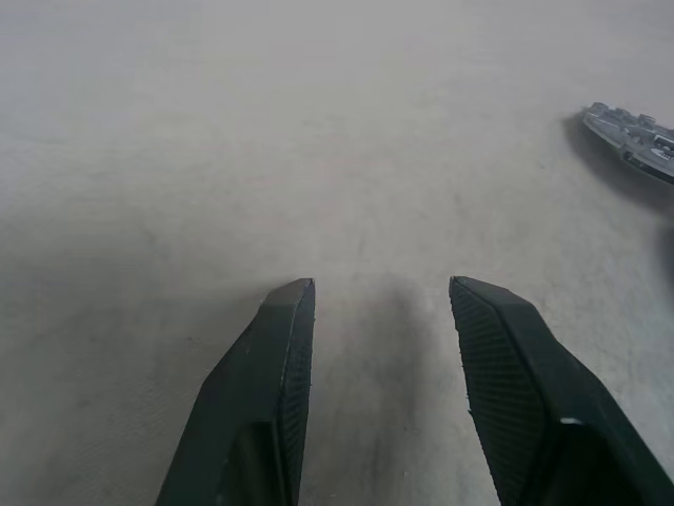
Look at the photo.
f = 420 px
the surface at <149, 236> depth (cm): 11.0
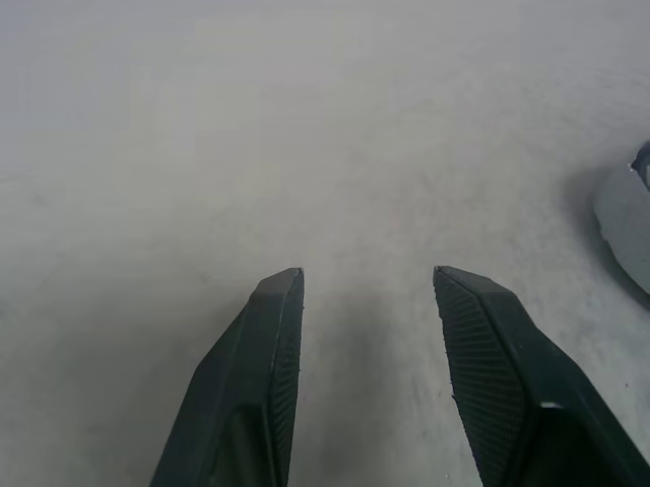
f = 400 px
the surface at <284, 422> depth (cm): 7.7
